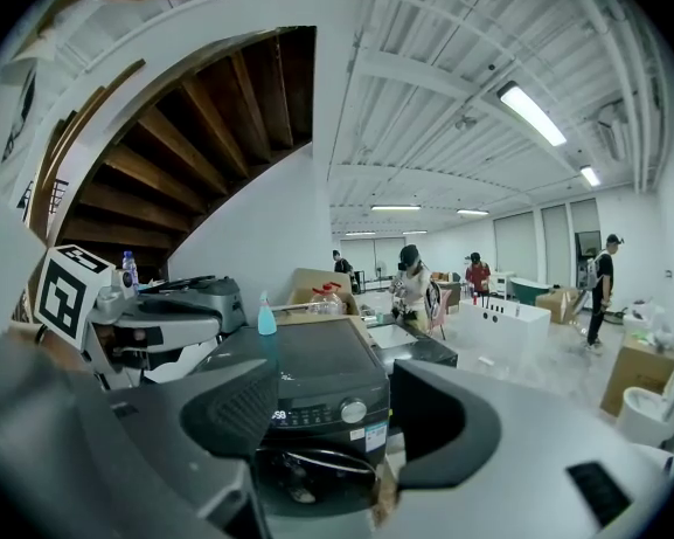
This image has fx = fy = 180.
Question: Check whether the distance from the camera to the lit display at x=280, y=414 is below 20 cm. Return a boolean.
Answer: False

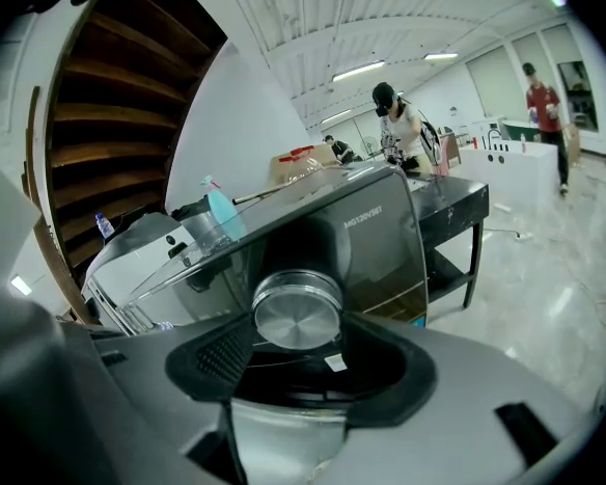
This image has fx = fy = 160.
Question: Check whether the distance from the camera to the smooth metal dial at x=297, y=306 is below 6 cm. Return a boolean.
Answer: False

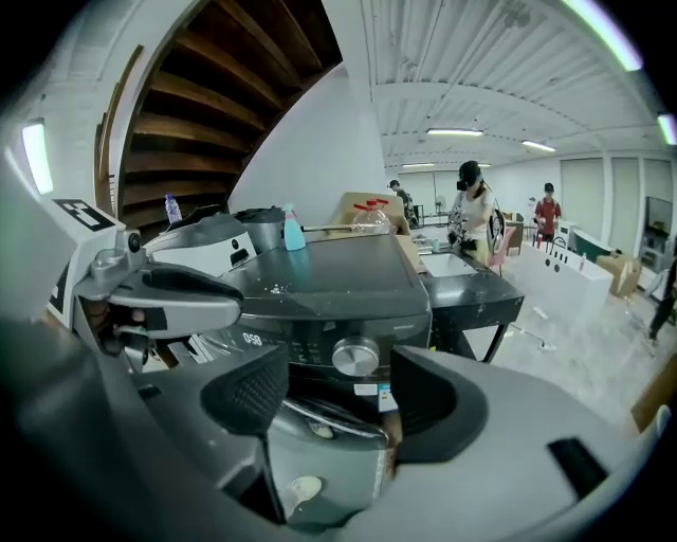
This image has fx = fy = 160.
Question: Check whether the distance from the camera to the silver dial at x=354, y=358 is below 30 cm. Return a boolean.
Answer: True

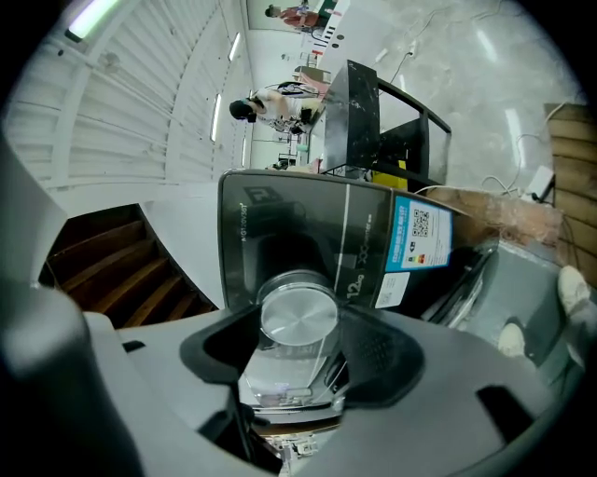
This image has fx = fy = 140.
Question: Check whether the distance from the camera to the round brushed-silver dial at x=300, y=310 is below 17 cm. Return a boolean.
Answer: True

